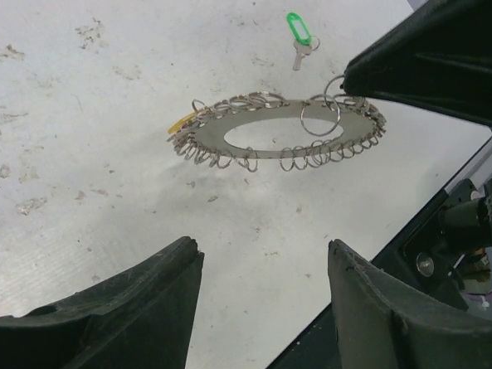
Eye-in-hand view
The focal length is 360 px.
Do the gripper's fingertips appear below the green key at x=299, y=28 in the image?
Yes.
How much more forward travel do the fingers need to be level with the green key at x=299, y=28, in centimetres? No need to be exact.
39 centimetres.
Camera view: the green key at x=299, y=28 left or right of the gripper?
Right.
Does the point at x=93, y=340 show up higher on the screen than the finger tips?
No.
